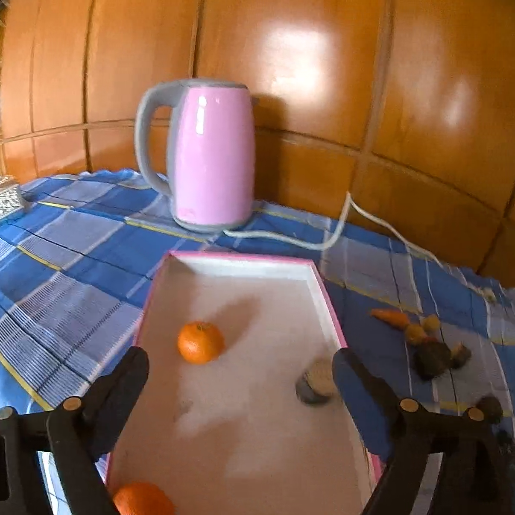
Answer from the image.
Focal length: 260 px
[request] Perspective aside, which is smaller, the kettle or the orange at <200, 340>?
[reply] The orange.
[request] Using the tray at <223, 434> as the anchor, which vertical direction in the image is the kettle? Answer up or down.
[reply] Up.
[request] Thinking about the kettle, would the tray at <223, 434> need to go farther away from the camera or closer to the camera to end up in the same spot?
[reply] Farther.
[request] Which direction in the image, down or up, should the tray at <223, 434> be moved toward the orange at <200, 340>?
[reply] Up.
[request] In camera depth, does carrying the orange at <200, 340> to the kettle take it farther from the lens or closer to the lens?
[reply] Farther.
